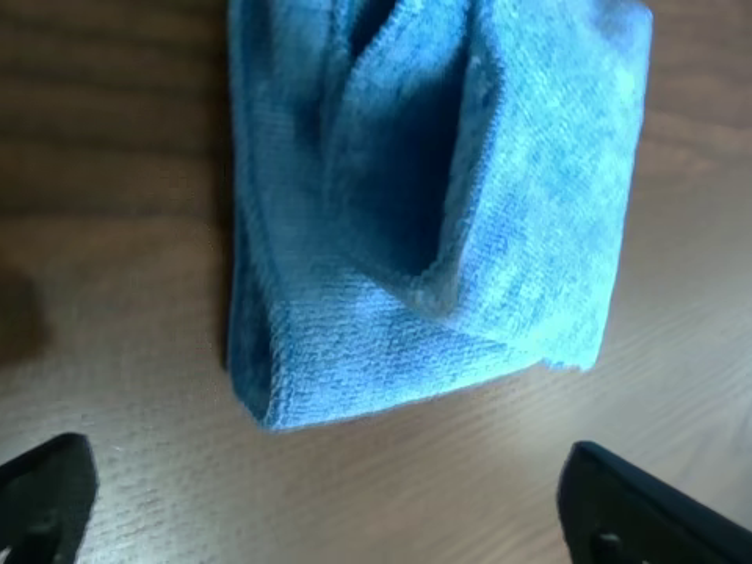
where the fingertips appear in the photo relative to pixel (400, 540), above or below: Above.
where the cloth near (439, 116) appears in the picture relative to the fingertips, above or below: Above.
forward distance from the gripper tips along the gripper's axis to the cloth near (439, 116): 5.4 cm.
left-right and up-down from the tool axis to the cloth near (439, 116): Right 2.8 cm, up 5.4 cm.
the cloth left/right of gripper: Right.
